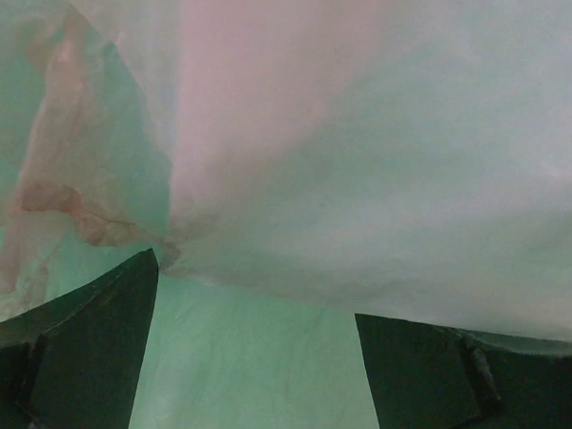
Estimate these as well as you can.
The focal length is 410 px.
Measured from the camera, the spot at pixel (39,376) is 7 centimetres away.
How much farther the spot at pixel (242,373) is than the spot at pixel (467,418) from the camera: 9 centimetres.
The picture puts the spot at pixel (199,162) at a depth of 15 centimetres.
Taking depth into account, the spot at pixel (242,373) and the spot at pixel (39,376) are 10 centimetres apart.
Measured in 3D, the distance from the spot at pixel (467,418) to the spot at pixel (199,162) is 11 centimetres.
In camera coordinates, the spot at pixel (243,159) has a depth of 15 centimetres.
